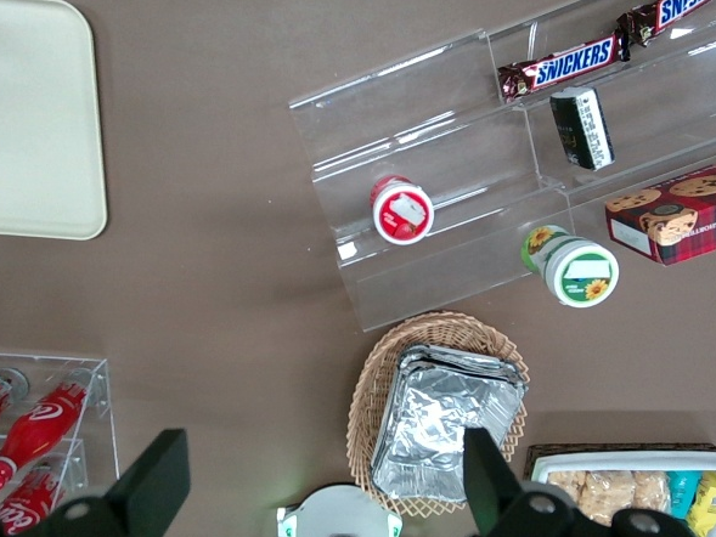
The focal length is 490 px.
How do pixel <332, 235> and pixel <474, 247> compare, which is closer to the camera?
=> pixel <474, 247>
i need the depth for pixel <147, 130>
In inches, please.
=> about 21.7 inches
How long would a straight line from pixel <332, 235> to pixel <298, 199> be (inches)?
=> about 2.4 inches
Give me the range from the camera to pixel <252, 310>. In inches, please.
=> about 24.6 inches
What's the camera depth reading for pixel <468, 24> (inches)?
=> about 20.9 inches
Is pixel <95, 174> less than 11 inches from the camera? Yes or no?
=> no
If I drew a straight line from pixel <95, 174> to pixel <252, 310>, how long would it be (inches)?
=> about 9.5 inches
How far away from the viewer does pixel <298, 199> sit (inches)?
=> about 23.0 inches
